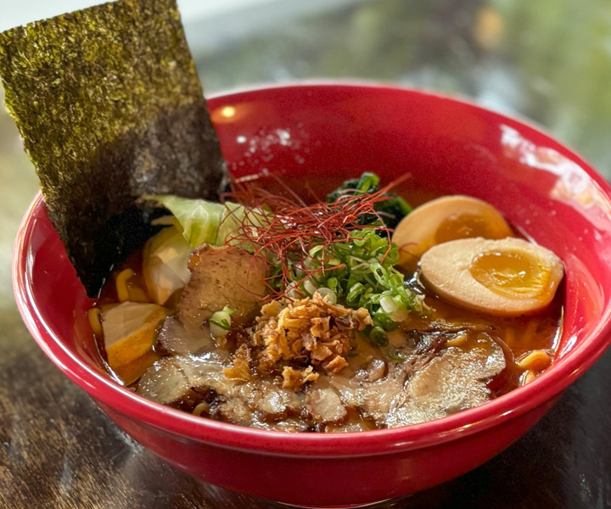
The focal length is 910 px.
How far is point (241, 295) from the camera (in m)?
0.336
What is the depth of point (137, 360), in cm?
32.5
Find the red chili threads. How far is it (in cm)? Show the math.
Position in the image: (300, 226)
Endpoints: (227, 240), (382, 215)
Apparent size = sqrt((382 - 227)**2 + (240 - 215)**2) = 157 px
Actual size ~ 6.1 cm
Depth = focal length * actual size / apparent size = 910 * 6.1 / 157 = 35.4 cm
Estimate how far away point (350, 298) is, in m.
0.327
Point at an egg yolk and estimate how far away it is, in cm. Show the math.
Position in the image: (511, 274)
Endpoints: (471, 264), (548, 283)
Apparent size = sqrt((548 - 471)**2 + (283 - 264)**2) = 79 px
Actual size ~ 3.1 cm
Depth = focal length * actual size / apparent size = 910 * 3.1 / 79 = 35.7 cm
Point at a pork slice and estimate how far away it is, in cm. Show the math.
Position in the image: (448, 384)
Endpoints: (385, 422), (502, 351)
Apparent size = sqrt((502 - 385)**2 + (422 - 351)**2) = 137 px
Actual size ~ 4.6 cm
Depth = focal length * actual size / apparent size = 910 * 4.6 / 137 = 30.6 cm
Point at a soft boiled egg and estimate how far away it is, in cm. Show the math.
Position in the image: (493, 275)
Endpoints: (420, 268), (561, 280)
Apparent size = sqrt((561 - 420)**2 + (280 - 268)**2) = 142 px
Actual size ~ 5.4 cm
Depth = focal length * actual size / apparent size = 910 * 5.4 / 142 = 34.6 cm
